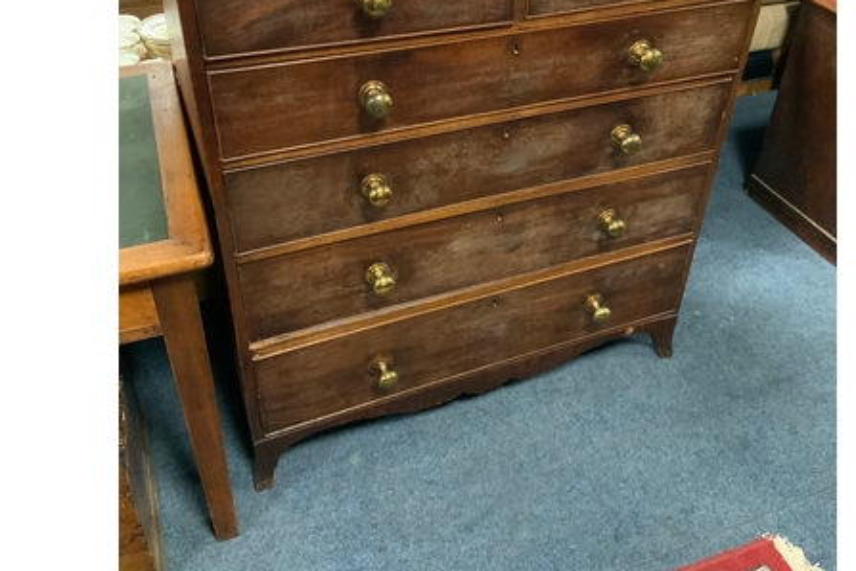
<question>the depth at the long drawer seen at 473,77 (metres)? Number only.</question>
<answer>2.12</answer>
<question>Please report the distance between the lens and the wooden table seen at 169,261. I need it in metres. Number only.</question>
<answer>1.94</answer>
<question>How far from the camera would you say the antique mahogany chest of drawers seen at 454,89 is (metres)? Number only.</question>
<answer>2.11</answer>
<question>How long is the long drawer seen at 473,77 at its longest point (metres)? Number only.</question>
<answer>0.96</answer>
